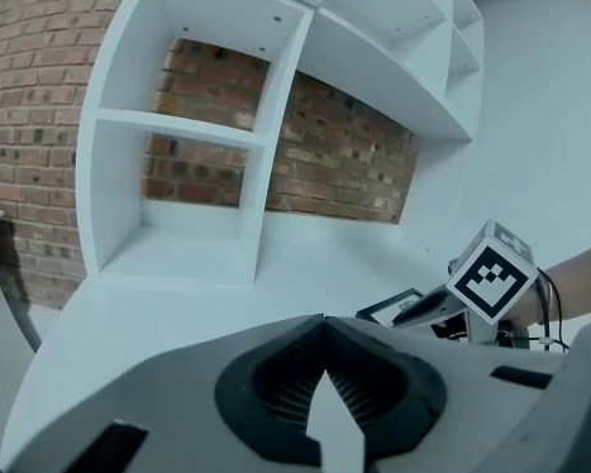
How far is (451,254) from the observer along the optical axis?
0.59m

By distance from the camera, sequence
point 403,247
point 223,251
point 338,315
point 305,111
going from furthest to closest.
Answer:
point 403,247 > point 305,111 > point 223,251 > point 338,315

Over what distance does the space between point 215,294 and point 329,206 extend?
1.765ft

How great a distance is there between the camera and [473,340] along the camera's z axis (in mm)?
139

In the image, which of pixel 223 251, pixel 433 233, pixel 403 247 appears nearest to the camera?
pixel 223 251

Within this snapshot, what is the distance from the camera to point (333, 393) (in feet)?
0.60

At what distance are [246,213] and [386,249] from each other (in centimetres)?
53.7

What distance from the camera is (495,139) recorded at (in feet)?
1.32

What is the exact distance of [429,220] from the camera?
0.67 m

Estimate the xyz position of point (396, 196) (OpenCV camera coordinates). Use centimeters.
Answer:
(50.5, -19.7, 85.7)

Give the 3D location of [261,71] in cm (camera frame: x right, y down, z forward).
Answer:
(-11.9, -48.3, 45.3)

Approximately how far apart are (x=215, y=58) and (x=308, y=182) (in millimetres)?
487

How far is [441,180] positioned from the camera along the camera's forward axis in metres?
0.61

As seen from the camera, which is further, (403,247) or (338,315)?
(403,247)

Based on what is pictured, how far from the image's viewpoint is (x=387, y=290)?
1.332ft

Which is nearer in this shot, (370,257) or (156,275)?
(156,275)

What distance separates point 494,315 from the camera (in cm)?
11.5

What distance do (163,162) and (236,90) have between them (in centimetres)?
28.7

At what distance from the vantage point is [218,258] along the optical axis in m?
0.39

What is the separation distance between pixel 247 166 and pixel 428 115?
0.58 m

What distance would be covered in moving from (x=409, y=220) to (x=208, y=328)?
839mm

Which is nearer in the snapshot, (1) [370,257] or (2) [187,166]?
(2) [187,166]

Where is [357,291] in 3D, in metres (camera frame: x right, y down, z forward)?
(0.129, 0.120, 0.388)
